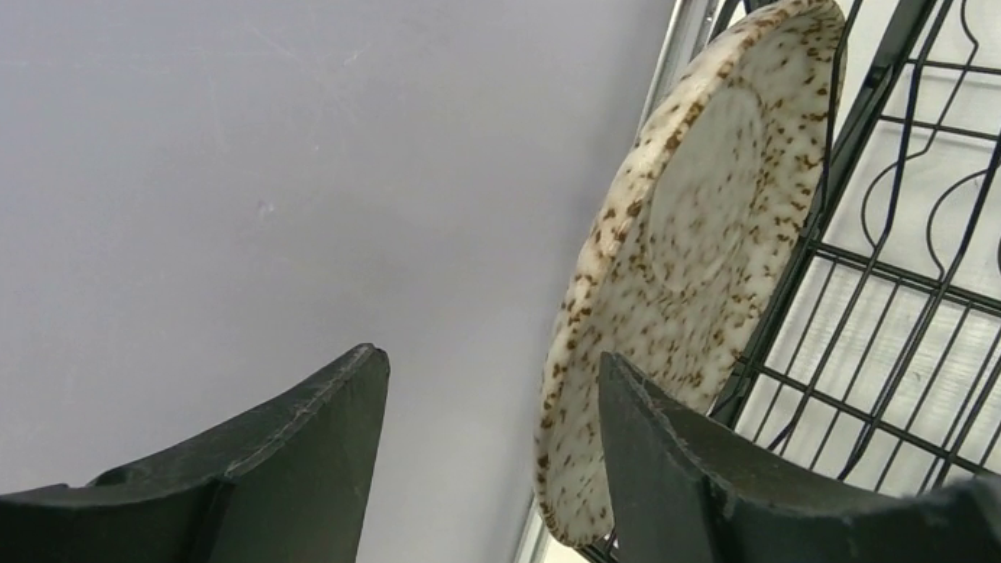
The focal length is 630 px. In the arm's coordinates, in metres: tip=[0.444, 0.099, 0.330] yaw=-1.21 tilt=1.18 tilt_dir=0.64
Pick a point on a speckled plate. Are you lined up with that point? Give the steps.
Speckled plate: pixel (695, 233)
Going straight down, the gripper lands at: (775, 404)
Gap right in the picture ≈ 0.031 m, after correcting for the viewing angle (in raw pixels, the point is left of the landing spot)
Gap up in the picture ≈ 0.043 m
Picture right, in the arm's axes = (cos(yaw), sin(yaw)) = (cos(-1.21), sin(-1.21)) = (0.353, -0.936)
Picture up, in the arm's axes = (-sin(yaw), cos(yaw)) = (0.936, 0.353)
Move = gap right × picture right + gap up × picture up = 0.031 × (0.353, -0.936) + 0.043 × (0.936, 0.353) = (0.051, -0.014) m
Target = tip + move = (0.444, 0.099) + (0.051, -0.014) = (0.495, 0.085) m
Distance to move = √(0.051² + (-0.014)²) = 0.053 m
Lined up (within 0.02 m)? 0.053 ≥ 0.02, so no
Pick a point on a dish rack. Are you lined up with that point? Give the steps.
Dish rack: pixel (929, 374)
Going straight down, the gripper lands at: (775, 404)
Gap right in the picture ≈ 0.084 m
Gap up in the picture ≈ 0.015 m
Picture right, in the arm's axes = (cos(yaw), sin(yaw)) = (cos(-1.21), sin(-1.21)) = (0.353, -0.936)
Picture up, in the arm's axes = (-sin(yaw), cos(yaw)) = (0.936, 0.353)
Move = gap right × picture right + gap up × picture up = 0.084 × (0.353, -0.936) + 0.015 × (0.936, 0.353) = (0.044, -0.073) m
Target = tip + move = (0.444, 0.099) + (0.044, -0.073) = (0.488, 0.026) m
Distance to move = √(0.044² + (-0.073)²) = 0.085 m
Lined up (within 0.02 m)? 0.085 ≥ 0.02, so no
